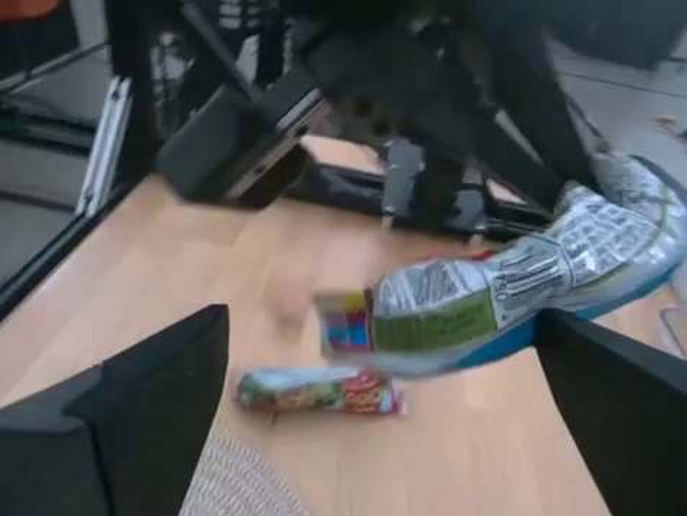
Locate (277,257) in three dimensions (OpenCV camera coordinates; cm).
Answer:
(-6.8, -0.1, 48.5)

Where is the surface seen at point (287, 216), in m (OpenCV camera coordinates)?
(-0.065, -0.048, 0.545)

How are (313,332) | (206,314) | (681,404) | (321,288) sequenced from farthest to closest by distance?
(321,288) > (313,332) > (206,314) > (681,404)

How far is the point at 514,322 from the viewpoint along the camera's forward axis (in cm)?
10.7

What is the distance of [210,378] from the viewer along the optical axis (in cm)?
9.3

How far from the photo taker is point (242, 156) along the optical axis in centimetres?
14.1

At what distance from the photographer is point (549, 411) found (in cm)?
38.1

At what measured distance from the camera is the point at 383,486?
31.3 centimetres

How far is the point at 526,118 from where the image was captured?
0.13 meters

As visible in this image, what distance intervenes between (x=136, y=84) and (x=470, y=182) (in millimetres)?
407

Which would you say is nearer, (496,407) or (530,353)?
(496,407)

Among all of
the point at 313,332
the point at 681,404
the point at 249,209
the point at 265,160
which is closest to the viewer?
the point at 681,404

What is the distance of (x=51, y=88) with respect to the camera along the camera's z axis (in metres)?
2.71

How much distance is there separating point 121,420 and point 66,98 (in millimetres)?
3103

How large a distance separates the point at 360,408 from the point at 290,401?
53 millimetres

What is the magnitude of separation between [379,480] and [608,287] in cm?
25.4

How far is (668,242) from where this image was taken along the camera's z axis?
0.371 ft

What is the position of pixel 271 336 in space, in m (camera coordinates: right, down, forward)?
(-0.061, 0.067, 0.399)

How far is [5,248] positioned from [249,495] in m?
1.75

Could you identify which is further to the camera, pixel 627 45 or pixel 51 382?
pixel 627 45

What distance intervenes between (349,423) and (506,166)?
262 mm

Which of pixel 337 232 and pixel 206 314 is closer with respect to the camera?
pixel 206 314

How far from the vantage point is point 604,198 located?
0.12m
